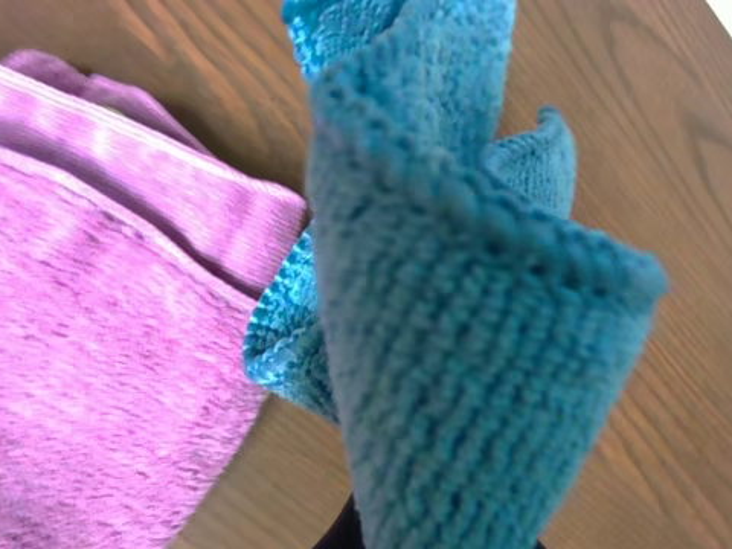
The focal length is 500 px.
* **the spot at pixel (659, 77) distance to camera:** 34 centimetres.
* **depth reading for the purple cloth at (66, 290):** 17 centimetres.
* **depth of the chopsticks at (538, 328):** Not in this picture.
